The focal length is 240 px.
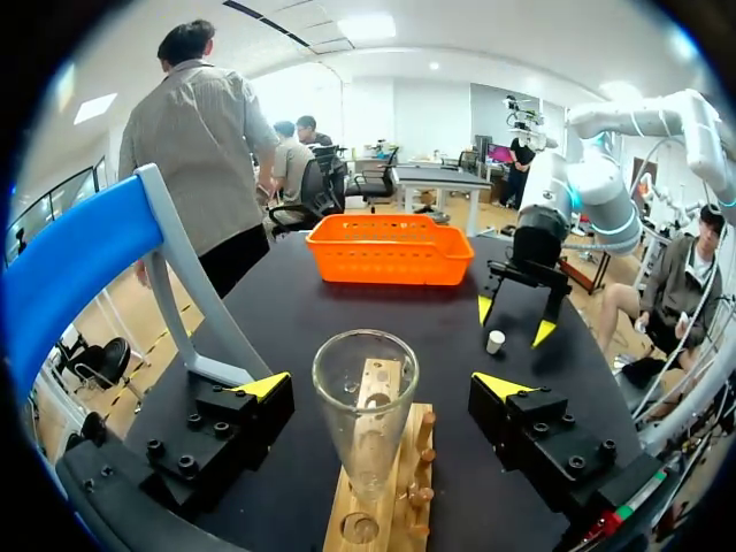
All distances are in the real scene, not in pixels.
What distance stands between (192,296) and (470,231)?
1970 mm

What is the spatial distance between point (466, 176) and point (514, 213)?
2.481 meters

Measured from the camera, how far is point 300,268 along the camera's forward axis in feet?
1.646

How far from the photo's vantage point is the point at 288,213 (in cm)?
168.1

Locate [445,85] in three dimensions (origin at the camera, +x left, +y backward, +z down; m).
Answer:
(-1.321, -3.521, -4.079)

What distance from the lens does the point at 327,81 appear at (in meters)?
3.520

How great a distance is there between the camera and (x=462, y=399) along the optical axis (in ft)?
0.818

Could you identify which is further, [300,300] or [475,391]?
[300,300]

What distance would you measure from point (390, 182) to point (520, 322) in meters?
2.328

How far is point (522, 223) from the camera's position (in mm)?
269

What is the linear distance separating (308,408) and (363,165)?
3904 mm

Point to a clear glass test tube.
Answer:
(359, 454)

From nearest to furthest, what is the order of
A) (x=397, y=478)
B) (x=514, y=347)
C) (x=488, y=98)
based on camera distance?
1. (x=397, y=478)
2. (x=514, y=347)
3. (x=488, y=98)

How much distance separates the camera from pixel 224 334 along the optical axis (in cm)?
19.7

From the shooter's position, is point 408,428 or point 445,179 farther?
point 445,179

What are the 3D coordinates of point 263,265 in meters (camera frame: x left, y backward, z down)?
(0.271, -0.525, -0.054)

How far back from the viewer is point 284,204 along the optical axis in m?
1.602

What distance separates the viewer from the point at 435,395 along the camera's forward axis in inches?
10.16
